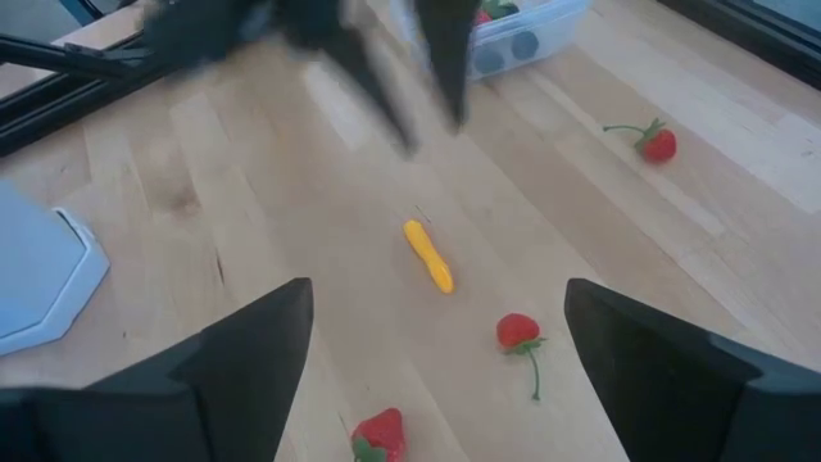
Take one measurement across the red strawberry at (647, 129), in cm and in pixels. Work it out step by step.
Physical size ≈ 2.4 cm
Edge pixels: (635, 147), (654, 120)
Size in pixels = √((654 - 635)² + (147 - 120)²) = 33 px
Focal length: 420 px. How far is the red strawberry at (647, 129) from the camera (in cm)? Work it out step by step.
Depth = focal length · physical size / size in pixels = 420 · 2.4 / 33 = 30.5 cm
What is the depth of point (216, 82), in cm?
46.7
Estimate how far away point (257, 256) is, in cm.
34.6
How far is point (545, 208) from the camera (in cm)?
31.9
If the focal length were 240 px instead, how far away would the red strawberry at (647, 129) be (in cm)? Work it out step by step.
Depth = focal length · physical size / size in pixels = 240 · 2.4 / 33 = 17.5 cm
